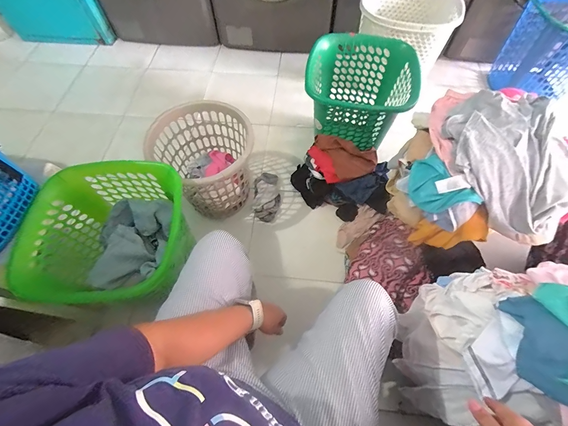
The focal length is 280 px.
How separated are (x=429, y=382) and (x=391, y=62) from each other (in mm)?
1130

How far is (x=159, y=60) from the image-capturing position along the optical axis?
5.504ft

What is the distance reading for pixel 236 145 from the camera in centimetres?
118.7

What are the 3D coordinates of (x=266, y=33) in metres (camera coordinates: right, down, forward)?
(-0.105, -1.061, 1.659)

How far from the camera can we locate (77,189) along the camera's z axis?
0.838 metres

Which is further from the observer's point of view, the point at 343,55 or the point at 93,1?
the point at 93,1

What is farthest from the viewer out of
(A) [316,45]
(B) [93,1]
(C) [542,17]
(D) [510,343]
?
(B) [93,1]

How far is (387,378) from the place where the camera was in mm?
926

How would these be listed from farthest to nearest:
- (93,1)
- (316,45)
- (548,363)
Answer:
(93,1) → (316,45) → (548,363)

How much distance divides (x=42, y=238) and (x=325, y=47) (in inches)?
45.51

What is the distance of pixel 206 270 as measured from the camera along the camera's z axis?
2.037 feet

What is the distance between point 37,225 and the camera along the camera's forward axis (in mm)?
764

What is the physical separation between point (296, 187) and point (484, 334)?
32.38 inches

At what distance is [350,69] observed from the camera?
3.949 feet

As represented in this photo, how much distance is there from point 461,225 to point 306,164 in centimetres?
66.2

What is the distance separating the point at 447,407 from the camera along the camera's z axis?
64.7 cm

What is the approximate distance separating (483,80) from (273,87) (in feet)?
4.013

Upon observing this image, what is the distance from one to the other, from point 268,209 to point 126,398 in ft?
3.221

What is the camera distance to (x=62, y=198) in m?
0.824

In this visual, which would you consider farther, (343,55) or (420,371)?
(343,55)

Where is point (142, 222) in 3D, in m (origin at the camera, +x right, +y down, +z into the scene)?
(-0.457, 0.031, 0.906)

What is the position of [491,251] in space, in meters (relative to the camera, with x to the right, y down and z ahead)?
(0.746, 0.137, 1.006)
